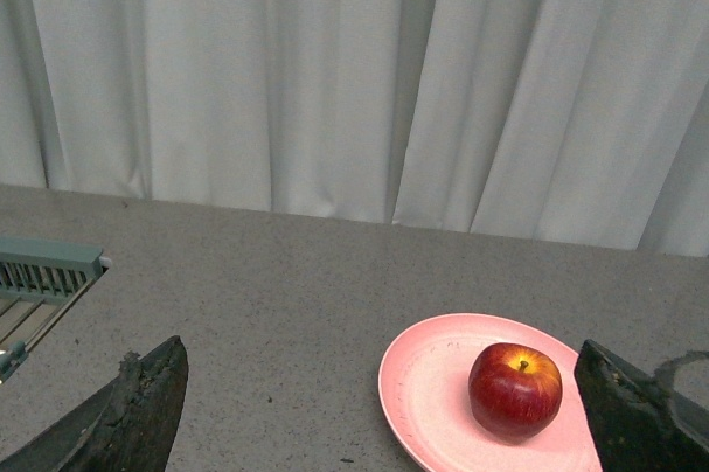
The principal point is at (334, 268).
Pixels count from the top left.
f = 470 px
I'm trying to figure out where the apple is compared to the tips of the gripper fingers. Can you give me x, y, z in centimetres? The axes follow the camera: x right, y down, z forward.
[13.8, 8.0, 27.9]

